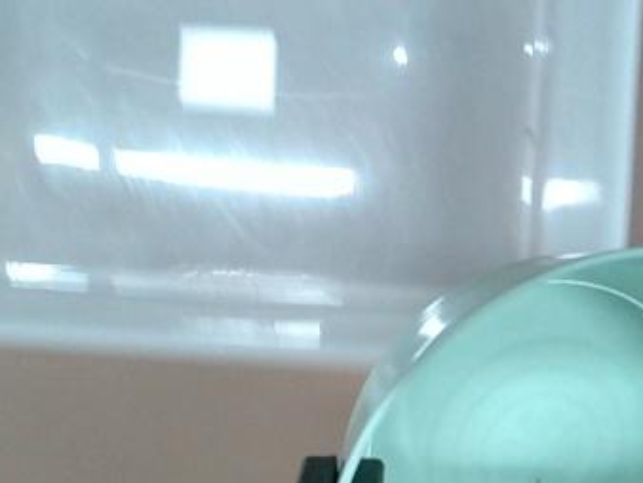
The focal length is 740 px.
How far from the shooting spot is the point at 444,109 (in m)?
0.347

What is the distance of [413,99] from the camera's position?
0.349 metres

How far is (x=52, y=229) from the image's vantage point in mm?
368

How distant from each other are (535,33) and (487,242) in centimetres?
10.1

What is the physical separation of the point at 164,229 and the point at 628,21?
0.741ft

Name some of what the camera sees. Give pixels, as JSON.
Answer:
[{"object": "clear box", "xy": [596, 73]}]

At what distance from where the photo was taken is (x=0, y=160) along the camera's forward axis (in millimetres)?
369

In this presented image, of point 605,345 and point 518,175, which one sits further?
point 518,175

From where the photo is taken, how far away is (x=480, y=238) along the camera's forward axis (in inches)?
13.69

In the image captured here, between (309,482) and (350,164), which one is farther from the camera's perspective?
(350,164)

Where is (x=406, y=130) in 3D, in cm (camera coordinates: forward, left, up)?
(34.9, -4.1, 5.3)

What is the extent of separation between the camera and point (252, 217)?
0.358 m

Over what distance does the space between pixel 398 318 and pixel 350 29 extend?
139 millimetres

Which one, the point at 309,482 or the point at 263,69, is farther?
the point at 263,69

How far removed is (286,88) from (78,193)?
11.2 centimetres

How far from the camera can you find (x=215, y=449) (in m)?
0.363

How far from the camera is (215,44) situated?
1.172 ft

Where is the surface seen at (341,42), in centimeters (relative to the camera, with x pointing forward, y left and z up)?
(35.1, -1.0, 9.4)
